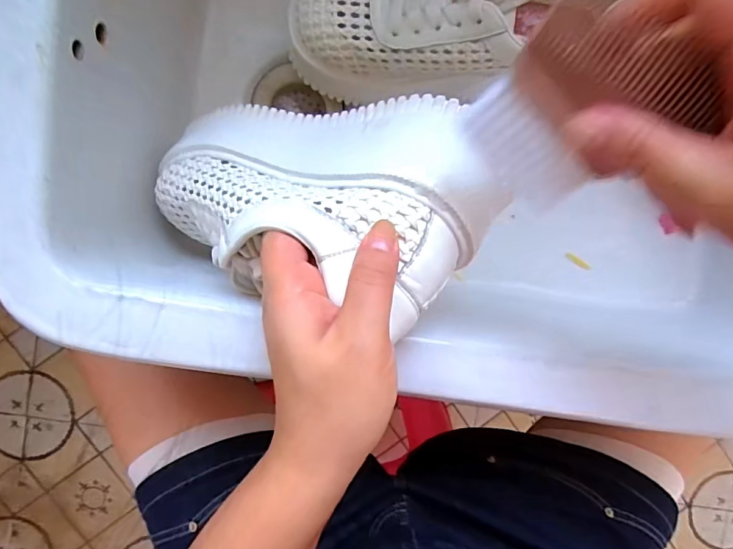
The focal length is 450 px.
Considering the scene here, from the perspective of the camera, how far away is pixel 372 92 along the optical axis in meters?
0.38

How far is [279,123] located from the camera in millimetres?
294

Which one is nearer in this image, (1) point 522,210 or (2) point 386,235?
(2) point 386,235

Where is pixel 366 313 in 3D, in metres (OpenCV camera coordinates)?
(0.000, 0.016, 0.189)

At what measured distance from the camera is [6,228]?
0.24 meters

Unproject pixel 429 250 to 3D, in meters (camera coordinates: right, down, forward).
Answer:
(0.030, -0.011, 0.219)

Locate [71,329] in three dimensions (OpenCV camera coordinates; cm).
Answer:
(-16.4, 3.1, 25.0)

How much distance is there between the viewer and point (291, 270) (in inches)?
8.01

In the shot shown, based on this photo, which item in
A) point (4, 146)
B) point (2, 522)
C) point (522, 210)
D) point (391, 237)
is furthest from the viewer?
point (2, 522)

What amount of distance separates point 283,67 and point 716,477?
1232mm

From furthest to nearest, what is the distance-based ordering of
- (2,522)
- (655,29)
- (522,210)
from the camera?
(2,522) → (522,210) → (655,29)

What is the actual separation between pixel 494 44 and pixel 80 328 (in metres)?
0.32

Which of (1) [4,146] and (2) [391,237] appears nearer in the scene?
(2) [391,237]

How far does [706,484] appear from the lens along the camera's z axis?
1.02 m

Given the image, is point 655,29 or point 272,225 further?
point 272,225

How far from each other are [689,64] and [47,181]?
29.6 cm

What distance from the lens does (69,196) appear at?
0.855ft

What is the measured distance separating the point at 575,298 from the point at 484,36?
0.25m

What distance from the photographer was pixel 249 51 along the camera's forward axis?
1.491 ft

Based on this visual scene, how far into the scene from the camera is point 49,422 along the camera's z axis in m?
0.90

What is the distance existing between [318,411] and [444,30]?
10.82 inches

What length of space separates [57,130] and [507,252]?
370 mm

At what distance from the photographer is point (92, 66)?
27.4cm
